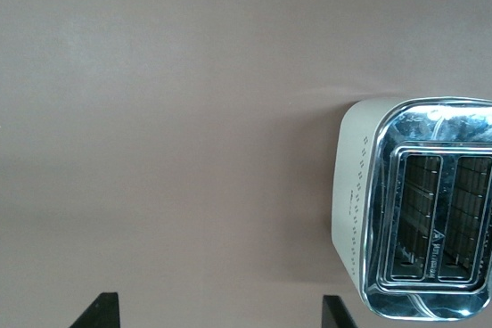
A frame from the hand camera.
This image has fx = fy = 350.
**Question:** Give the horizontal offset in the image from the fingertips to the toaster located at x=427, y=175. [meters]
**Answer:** Right: 0.204 meters.

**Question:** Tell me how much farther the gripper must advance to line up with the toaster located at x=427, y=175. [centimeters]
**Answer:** 20.2 centimeters.

